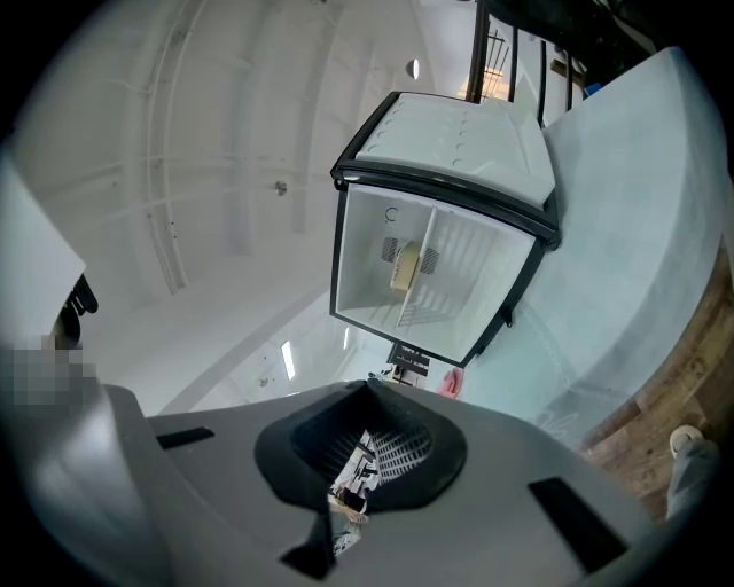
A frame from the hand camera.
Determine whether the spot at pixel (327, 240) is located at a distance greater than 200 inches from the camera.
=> no
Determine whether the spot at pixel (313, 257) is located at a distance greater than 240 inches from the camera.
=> no
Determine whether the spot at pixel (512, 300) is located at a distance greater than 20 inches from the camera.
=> no
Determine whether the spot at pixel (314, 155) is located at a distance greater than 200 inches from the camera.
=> no
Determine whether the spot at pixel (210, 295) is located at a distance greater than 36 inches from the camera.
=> yes
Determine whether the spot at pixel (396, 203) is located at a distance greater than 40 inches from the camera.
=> no
